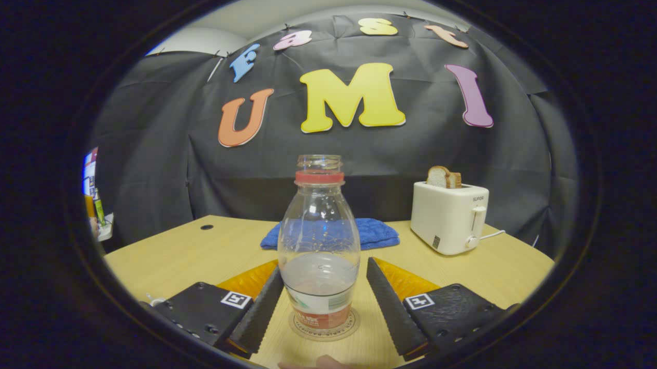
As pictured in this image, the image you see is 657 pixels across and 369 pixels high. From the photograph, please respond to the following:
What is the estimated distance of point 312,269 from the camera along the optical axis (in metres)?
0.10

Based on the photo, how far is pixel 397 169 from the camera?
0.49m

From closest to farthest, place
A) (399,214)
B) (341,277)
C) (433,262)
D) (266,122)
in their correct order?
(341,277)
(433,262)
(399,214)
(266,122)

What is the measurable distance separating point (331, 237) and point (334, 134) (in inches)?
19.85

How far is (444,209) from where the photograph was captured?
0.967ft

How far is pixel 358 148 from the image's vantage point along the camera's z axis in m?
0.53

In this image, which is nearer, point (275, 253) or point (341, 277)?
point (341, 277)

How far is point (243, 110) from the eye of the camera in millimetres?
679

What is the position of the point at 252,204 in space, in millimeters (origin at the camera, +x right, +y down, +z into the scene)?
(-337, 102, 680)

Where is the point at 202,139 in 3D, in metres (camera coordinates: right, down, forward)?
(-0.761, -0.315, 0.755)

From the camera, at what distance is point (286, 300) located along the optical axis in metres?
0.19

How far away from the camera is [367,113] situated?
19.68 inches

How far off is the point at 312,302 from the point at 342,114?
57.7cm

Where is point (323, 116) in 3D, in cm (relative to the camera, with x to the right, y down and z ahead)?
(-1.8, -27.8, 55.3)

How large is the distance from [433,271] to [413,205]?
0.25 meters

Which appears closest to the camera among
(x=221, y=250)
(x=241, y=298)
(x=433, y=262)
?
(x=241, y=298)

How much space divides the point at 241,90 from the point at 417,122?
0.89m

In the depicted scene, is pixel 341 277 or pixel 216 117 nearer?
pixel 341 277

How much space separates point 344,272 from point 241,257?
0.35 m

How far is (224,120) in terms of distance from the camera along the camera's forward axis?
722 millimetres

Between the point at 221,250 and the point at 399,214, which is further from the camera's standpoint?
the point at 399,214

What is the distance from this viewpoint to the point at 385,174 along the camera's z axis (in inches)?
19.97

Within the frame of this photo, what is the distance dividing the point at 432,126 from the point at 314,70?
534 mm
